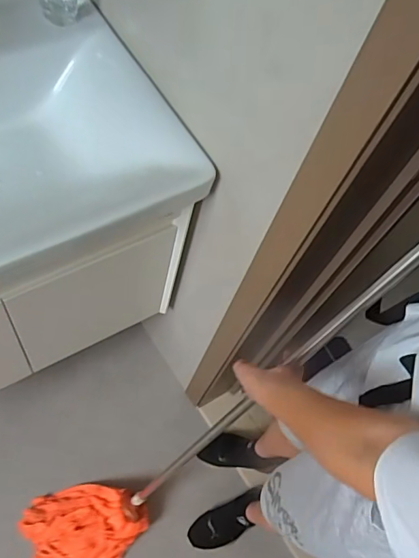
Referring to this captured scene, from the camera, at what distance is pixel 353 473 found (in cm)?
38.4

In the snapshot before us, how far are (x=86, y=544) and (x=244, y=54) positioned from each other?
1.144 meters

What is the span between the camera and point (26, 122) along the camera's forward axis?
931 mm

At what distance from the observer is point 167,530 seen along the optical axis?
4.024 feet

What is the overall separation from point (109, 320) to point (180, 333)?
22.6 centimetres

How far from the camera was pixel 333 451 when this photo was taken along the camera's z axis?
412 millimetres

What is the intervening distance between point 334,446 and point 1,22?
0.892 m

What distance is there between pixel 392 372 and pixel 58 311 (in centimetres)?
75.9

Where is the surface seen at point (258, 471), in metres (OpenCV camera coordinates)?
(0.149, 0.597, 1.334)

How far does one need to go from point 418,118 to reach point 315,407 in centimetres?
37.8

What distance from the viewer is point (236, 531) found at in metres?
1.209

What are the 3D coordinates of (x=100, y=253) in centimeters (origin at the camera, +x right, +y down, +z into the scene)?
(-20.0, -3.3, 87.2)

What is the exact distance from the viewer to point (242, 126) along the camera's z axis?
79.3cm

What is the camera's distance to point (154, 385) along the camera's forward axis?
1.513 meters

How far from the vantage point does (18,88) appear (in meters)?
0.910

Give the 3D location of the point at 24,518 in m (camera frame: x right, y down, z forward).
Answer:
(-0.516, 0.672, 1.171)

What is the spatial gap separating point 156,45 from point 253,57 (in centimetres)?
22.1

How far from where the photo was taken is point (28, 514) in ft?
3.845
